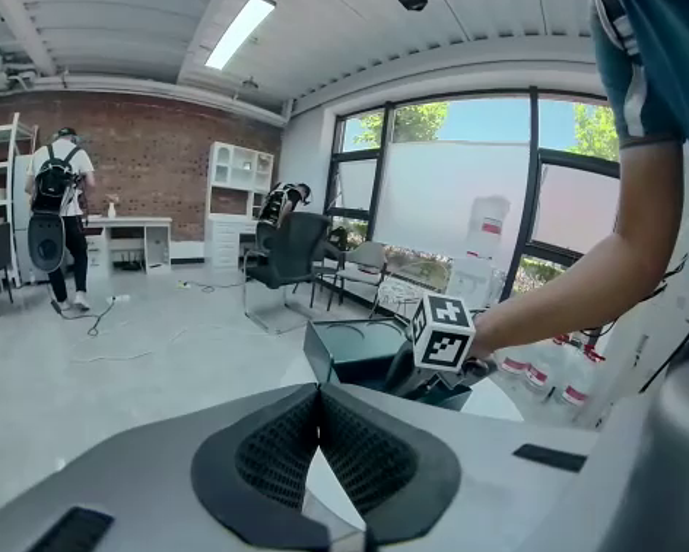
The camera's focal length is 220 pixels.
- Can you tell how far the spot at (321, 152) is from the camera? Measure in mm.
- 3582 millimetres
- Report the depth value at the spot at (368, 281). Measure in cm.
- 254.2 centimetres
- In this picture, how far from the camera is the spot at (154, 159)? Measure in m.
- 2.620 metres
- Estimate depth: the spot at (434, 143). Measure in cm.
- 264.8 centimetres
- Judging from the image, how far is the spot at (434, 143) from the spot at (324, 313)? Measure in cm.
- 266.7 centimetres
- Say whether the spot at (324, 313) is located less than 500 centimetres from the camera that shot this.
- Yes
